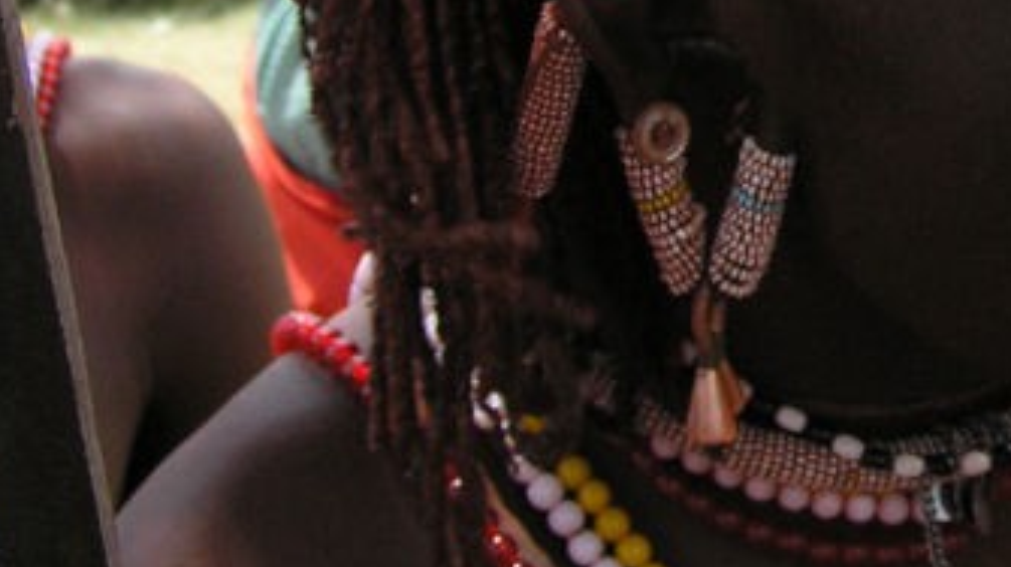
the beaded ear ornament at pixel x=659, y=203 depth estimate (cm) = 83.6
